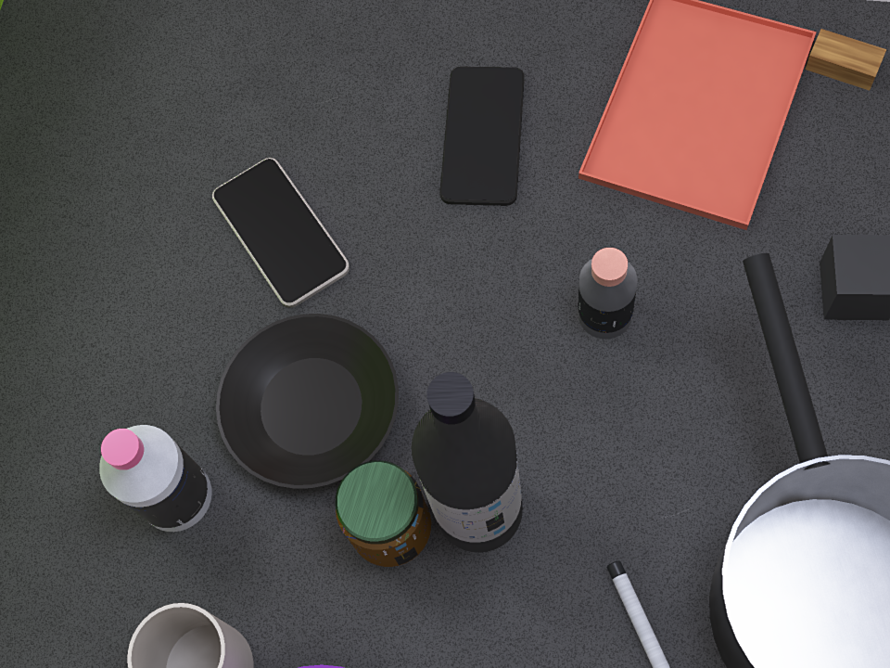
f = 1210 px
camera range to the block at [856, 277] (centimeters): 104.2
the plate at [307, 400] distance from lens (centimeters): 109.9
the phone at [482, 136] distance from lens (centimeters): 118.3
